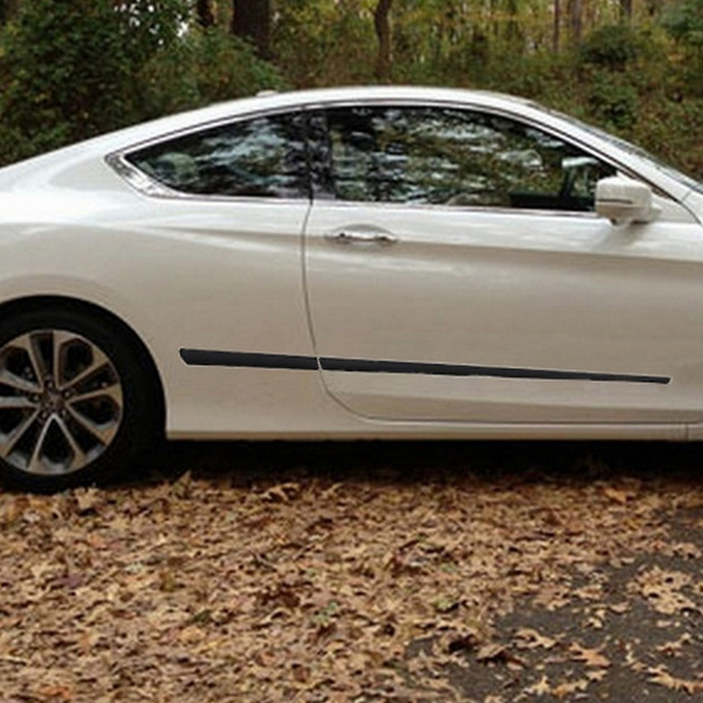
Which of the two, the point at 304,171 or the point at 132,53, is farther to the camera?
the point at 132,53

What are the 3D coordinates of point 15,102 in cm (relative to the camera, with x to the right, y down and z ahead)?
(-373, -278, 1542)

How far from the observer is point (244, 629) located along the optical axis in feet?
13.4

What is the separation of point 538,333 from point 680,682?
175cm

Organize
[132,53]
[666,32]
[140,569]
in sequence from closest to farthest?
[140,569] → [132,53] → [666,32]

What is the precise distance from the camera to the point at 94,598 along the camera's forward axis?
172 inches

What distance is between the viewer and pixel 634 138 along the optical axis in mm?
19212

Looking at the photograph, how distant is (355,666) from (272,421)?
1585 mm

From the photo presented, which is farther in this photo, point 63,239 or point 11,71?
point 11,71

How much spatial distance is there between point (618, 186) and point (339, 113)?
3.77 feet

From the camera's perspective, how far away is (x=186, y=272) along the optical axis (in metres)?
5.18

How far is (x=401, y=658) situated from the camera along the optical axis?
12.6ft

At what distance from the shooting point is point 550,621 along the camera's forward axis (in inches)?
159

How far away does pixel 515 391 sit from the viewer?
202 inches

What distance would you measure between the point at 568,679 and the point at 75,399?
7.86 ft

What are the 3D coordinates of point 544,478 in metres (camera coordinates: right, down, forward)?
(0.77, 0.50, 5.41)

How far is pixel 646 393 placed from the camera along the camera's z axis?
5.09 meters

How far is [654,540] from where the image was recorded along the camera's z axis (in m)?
4.67

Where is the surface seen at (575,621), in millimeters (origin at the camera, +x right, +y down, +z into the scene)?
(662, 796, 4042)

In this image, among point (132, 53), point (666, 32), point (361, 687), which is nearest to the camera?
point (361, 687)

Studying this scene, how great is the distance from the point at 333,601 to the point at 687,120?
16.4 meters

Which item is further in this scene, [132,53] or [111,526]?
[132,53]

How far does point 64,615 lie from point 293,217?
1748 mm
